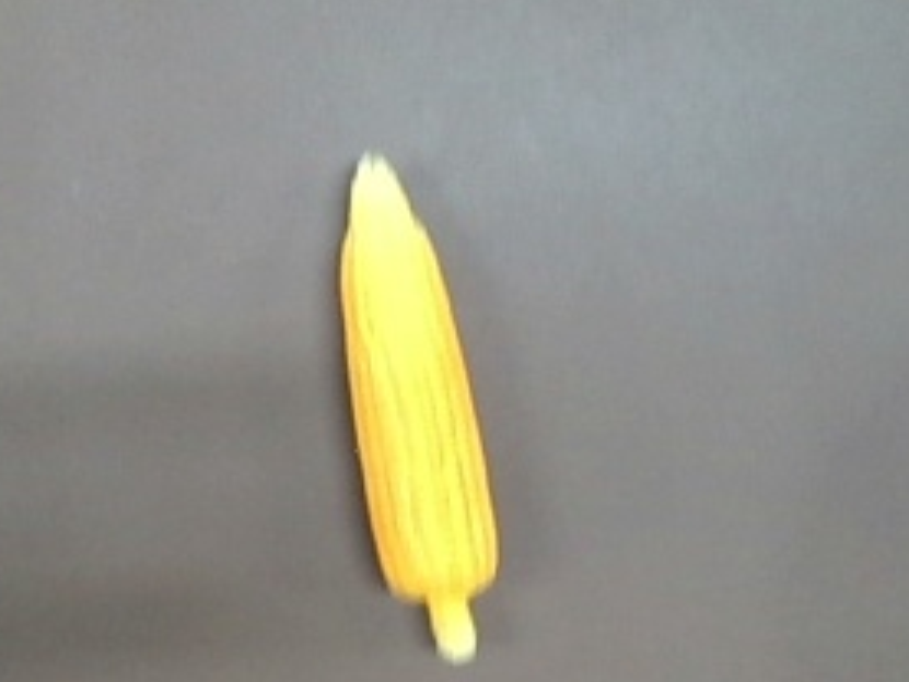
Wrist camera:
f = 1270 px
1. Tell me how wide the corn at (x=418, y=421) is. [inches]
Around 1.8 in across.
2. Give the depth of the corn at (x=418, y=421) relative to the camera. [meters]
Estimated at 0.494 m.
